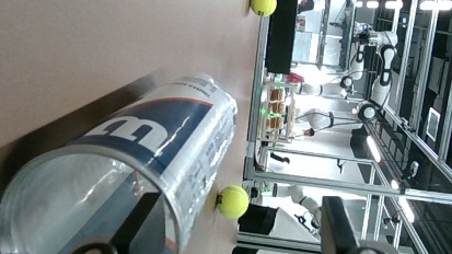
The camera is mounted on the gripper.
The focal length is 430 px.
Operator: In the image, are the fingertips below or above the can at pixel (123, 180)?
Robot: below
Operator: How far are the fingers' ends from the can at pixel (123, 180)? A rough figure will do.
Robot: 12 cm
